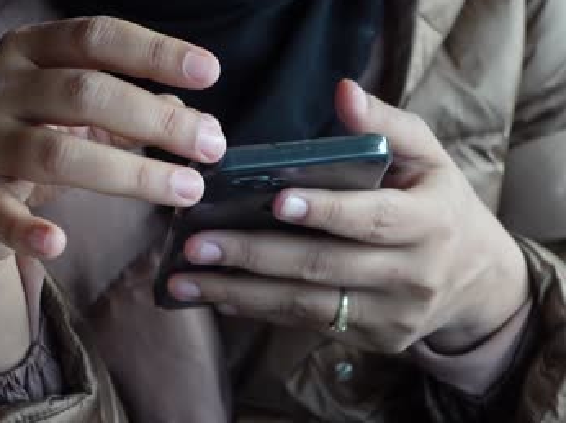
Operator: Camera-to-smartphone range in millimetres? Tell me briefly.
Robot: 559 mm or so.
